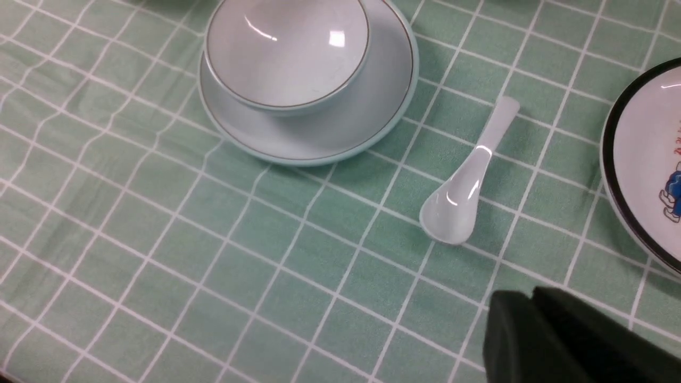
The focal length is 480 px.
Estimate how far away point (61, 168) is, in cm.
40.2
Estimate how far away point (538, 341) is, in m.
0.083
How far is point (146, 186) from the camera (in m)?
0.392
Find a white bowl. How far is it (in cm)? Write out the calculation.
Pixel: (287, 46)
Opposite edges: (206, 57), (365, 57)
Apparent size = 365 - 206 = 159 px
Actual size ≈ 11.7 cm
Depth = focal length · actual size / apparent size = 480 · 11.7 / 159 = 35.3 cm
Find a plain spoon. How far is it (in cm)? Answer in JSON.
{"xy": [448, 214], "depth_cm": 36.4}
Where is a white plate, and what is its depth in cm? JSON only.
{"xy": [310, 140], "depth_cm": 38.2}
